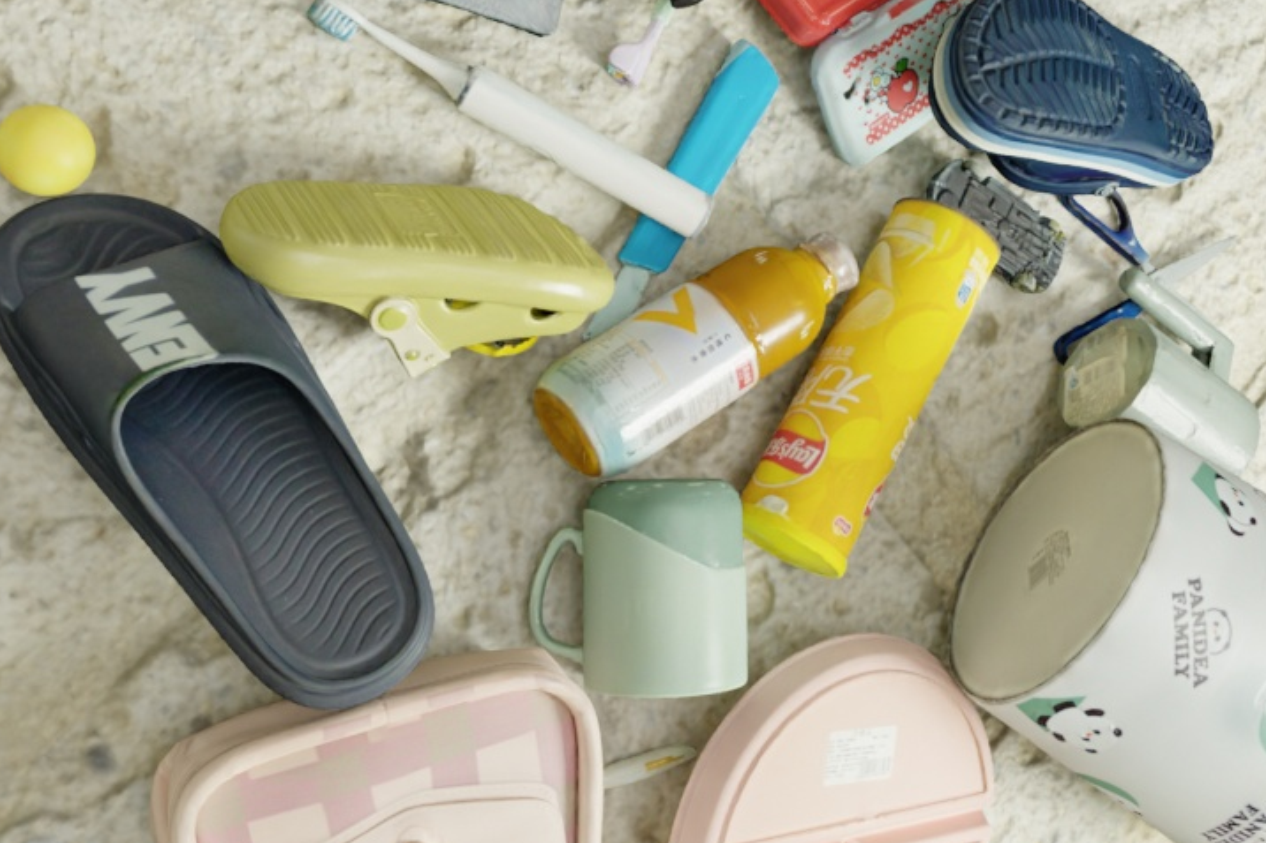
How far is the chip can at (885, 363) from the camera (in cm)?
91.3
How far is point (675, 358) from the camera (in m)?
0.829
